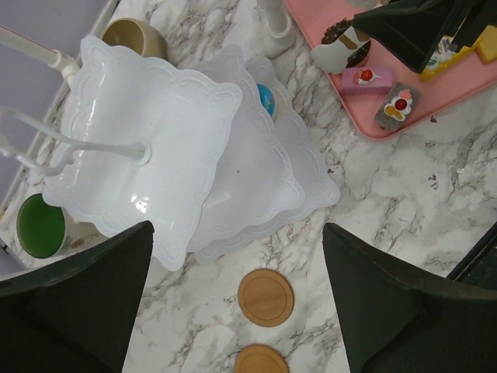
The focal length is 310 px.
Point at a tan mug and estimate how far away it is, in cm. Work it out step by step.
Pixel: (130, 33)
Opposite edges: (107, 27), (168, 47)
Size in the image = √((168 - 107)² + (47 - 27)²) = 64 px
Actual size ≈ 9.4 cm
Depth = focal length × actual size / size in the image = 310 × 9.4 / 64 = 45.5 cm
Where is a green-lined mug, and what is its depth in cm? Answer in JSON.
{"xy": [49, 232], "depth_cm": 51.2}
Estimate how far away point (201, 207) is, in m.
0.228
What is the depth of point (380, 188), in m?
0.431
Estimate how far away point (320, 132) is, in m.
0.455
